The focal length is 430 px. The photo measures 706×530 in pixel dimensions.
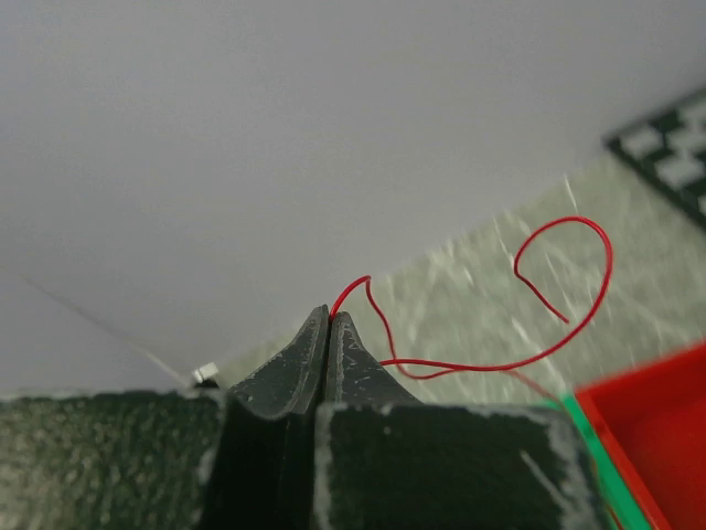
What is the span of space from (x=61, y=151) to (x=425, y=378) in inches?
18.74

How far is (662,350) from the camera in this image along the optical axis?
0.412 m

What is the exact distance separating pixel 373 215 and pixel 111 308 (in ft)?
1.280

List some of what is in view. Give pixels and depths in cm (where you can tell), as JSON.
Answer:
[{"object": "thin red cable", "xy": [499, 368]}, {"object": "bench", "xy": [474, 277], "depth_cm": 57.2}, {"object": "red bin", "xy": [651, 436], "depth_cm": 37.3}, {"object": "chessboard", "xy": [675, 142], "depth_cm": 52.1}]

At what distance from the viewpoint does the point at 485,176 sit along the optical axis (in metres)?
0.576

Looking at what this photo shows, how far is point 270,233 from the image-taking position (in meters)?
0.573

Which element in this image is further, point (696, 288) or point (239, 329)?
point (239, 329)

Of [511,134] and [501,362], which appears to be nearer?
[501,362]

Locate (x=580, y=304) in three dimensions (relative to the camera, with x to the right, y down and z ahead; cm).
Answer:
(25.6, 4.1, 47.9)

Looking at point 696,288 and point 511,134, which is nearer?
point 696,288

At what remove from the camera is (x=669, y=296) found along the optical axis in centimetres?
43.8

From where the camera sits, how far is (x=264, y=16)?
407 millimetres

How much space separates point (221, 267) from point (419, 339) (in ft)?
0.934

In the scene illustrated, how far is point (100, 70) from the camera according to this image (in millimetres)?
411

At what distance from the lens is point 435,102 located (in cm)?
49.6

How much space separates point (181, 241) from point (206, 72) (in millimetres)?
217

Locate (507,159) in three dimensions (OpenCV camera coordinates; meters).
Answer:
(0.206, -0.142, 0.565)

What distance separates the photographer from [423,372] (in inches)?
20.66
